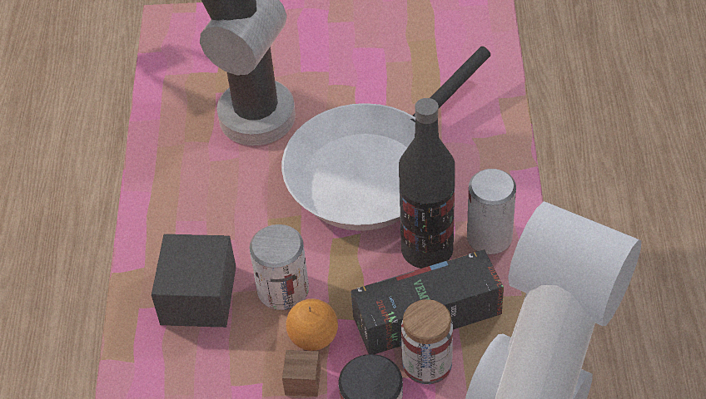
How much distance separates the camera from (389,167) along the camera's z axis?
1961 mm

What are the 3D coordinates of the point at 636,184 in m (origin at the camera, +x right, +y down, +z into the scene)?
(0.629, -0.032, 2.843)

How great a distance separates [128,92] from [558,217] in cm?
186.8

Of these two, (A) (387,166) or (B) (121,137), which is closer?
(A) (387,166)

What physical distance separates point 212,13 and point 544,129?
1295mm

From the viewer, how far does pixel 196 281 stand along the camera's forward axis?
1.753 metres

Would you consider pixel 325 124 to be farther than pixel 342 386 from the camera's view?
Yes

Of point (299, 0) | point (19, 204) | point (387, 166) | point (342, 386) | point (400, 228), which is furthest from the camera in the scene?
point (19, 204)

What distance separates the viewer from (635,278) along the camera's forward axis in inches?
105.70

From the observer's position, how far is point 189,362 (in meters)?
1.760

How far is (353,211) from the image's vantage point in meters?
1.910

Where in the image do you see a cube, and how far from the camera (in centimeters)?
[301, 373], 168.9 centimeters

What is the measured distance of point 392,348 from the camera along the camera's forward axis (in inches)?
69.21

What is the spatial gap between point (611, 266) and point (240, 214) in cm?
70.4

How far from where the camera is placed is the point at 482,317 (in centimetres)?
177.6

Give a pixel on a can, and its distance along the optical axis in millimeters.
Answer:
[279, 266], 1724 millimeters

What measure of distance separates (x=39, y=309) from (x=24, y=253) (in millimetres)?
161

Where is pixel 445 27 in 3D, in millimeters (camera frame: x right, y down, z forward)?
(156, -291, 2156)

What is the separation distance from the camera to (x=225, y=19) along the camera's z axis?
6.035 feet
